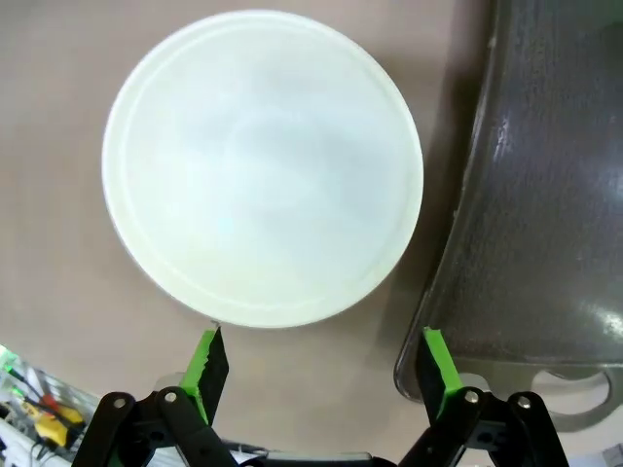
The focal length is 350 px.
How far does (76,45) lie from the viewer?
0.139 m

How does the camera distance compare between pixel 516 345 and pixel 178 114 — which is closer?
pixel 178 114

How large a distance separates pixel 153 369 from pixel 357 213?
0.200 metres

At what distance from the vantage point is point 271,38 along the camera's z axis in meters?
0.094

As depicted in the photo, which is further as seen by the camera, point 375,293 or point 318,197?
point 375,293

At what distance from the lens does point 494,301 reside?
175 millimetres

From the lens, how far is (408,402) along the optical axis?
0.216 m

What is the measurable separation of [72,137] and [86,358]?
0.180m

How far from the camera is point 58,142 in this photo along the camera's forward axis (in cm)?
16.4

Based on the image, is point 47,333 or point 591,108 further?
point 47,333

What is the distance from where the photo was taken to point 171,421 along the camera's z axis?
0.260 ft

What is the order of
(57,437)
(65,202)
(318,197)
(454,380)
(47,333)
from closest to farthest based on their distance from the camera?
(454,380)
(318,197)
(65,202)
(47,333)
(57,437)

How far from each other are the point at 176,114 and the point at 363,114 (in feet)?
0.208

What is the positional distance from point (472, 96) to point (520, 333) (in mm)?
139

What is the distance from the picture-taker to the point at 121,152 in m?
0.113

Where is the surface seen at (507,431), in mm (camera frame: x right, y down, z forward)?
(55, 55, 81)

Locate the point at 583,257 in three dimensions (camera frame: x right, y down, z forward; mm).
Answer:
(150, 9, 158)

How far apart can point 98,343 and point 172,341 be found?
73 mm

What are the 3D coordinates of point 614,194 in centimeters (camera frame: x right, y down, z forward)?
(16.2, -2.6, 14.1)

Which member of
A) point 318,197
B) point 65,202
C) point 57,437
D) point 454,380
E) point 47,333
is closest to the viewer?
point 454,380

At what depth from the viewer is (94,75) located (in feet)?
0.481

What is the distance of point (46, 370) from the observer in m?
0.258

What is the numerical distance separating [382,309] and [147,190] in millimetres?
131
